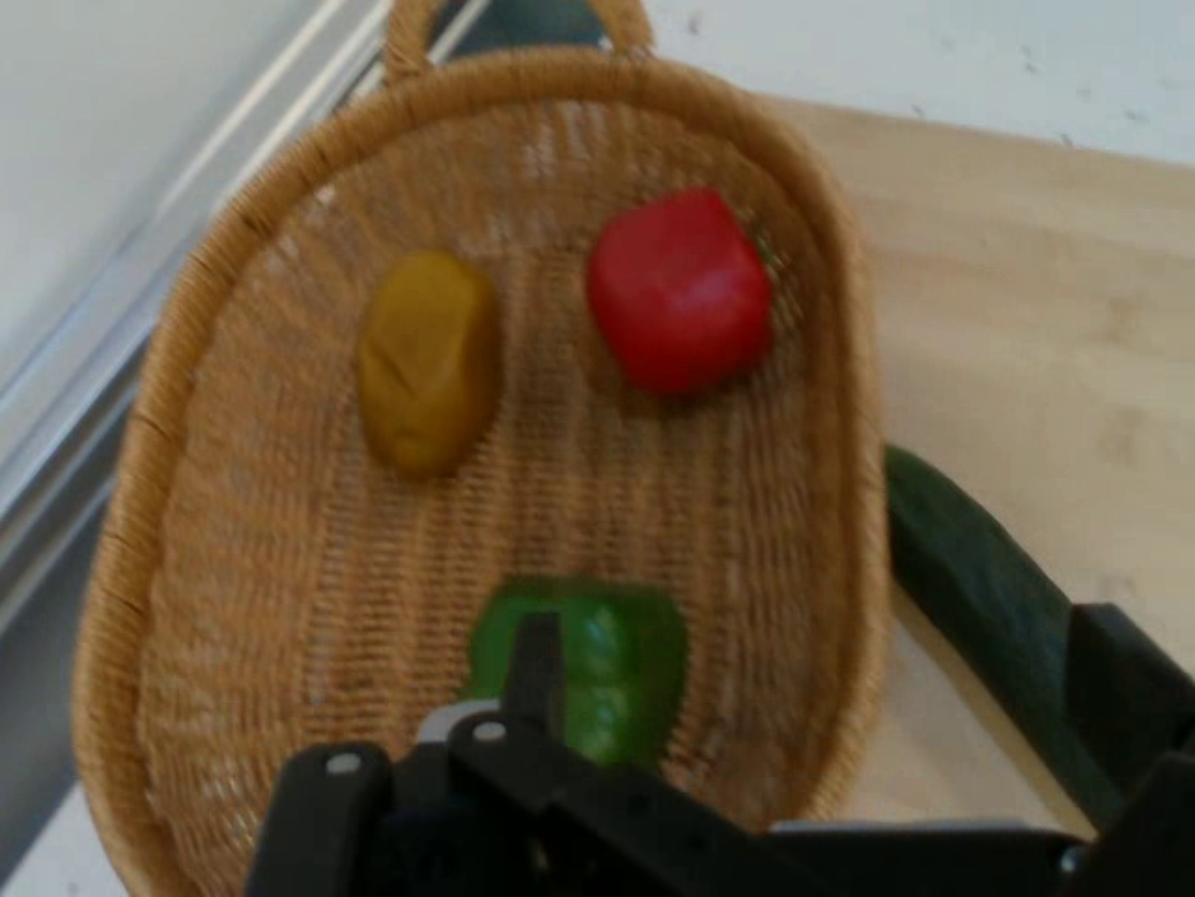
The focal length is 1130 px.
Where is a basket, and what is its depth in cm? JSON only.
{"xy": [189, 619], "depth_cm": 41.7}
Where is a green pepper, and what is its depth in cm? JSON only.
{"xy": [607, 645], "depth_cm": 33.2}
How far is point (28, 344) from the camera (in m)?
0.574
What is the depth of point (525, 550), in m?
0.435
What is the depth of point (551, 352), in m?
0.471
